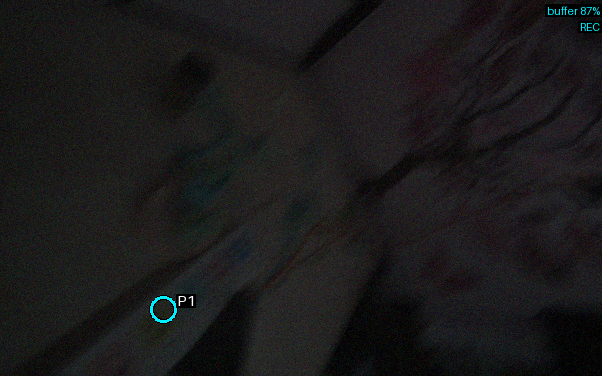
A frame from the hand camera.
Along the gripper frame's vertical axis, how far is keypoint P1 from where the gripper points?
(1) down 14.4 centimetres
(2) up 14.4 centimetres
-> 1
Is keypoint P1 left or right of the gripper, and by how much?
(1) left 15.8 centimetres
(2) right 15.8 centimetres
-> 1
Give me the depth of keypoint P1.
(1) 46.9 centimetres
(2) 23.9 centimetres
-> 2
